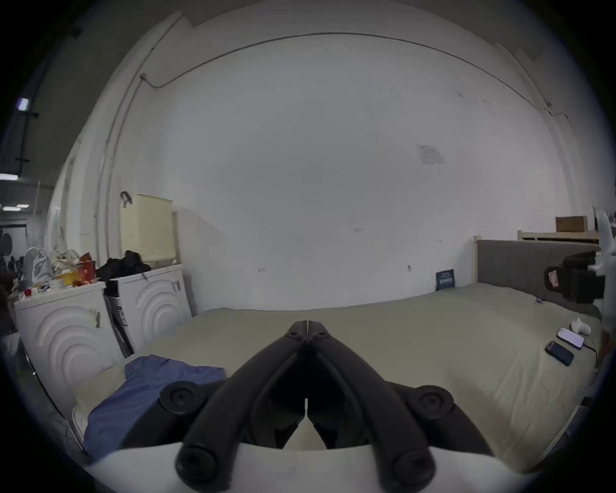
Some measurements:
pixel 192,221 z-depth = 47.0 inches
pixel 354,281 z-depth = 44.0 inches
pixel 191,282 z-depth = 48.2 inches
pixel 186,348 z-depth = 24.0 inches
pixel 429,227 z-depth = 42.0 inches
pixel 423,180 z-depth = 41.4 inches
